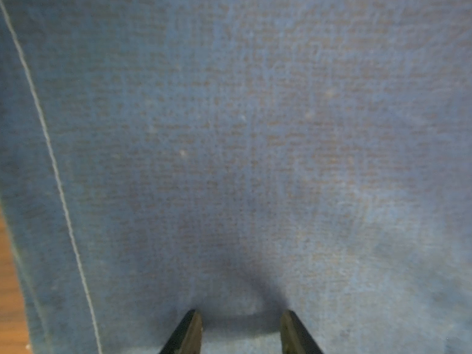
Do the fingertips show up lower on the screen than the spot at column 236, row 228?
Yes
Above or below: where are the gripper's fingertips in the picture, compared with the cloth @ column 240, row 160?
Below
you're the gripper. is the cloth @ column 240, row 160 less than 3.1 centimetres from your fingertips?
No
